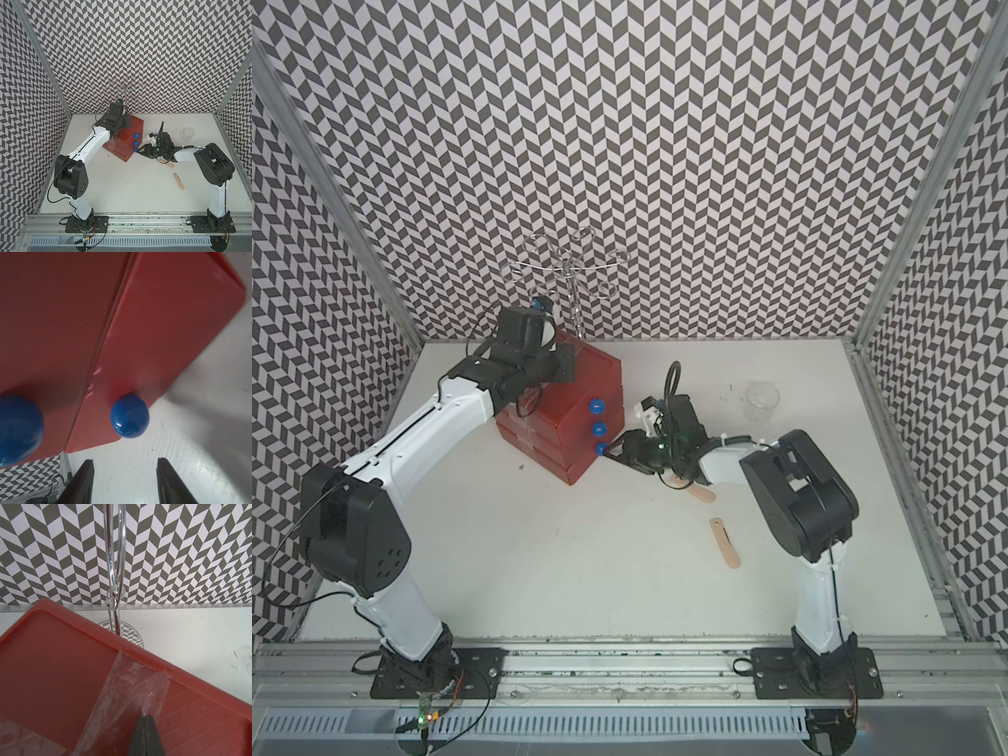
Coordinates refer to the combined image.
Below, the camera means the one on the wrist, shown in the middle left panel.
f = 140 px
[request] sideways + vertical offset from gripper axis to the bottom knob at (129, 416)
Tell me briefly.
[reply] You'd go 0.7cm to the right and 2.6cm up.
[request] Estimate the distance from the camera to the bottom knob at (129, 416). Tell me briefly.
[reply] Estimated at 9.5cm.
